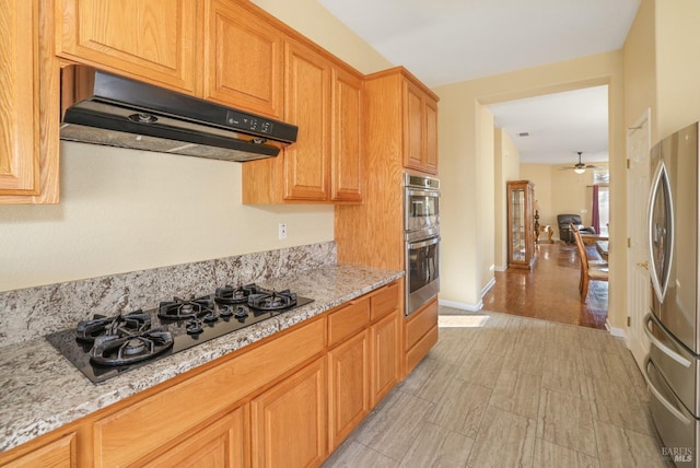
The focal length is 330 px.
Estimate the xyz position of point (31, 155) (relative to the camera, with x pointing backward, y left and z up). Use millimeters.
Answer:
(-983, 943, 231)

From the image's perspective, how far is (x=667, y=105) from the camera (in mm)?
2225

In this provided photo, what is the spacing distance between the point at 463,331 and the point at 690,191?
2.52 m

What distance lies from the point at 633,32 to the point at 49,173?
418 cm

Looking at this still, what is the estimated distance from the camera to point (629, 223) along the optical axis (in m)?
3.18

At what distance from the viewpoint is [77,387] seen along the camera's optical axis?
0.88m

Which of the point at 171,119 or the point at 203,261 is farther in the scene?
the point at 203,261

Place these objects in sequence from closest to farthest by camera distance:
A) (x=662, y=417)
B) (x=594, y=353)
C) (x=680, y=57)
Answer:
(x=662, y=417)
(x=680, y=57)
(x=594, y=353)

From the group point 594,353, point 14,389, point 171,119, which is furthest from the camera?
point 594,353

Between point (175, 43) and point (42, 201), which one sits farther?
point (175, 43)

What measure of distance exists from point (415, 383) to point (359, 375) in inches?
33.6

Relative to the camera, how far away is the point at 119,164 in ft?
4.83

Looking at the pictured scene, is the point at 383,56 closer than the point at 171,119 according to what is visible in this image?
No

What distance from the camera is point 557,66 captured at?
369 cm

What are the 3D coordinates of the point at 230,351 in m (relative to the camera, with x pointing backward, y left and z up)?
(-1.17, 0.42, -0.41)

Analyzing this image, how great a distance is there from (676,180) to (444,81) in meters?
3.21

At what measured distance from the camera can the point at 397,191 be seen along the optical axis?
2418 mm

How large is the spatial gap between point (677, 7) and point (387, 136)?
2.07 meters

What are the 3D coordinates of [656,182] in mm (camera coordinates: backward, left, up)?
(-1832, -1691, 286)

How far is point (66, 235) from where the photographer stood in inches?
52.0

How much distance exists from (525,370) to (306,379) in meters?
2.14

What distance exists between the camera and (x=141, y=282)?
153 cm

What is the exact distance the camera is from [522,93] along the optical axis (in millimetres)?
3945
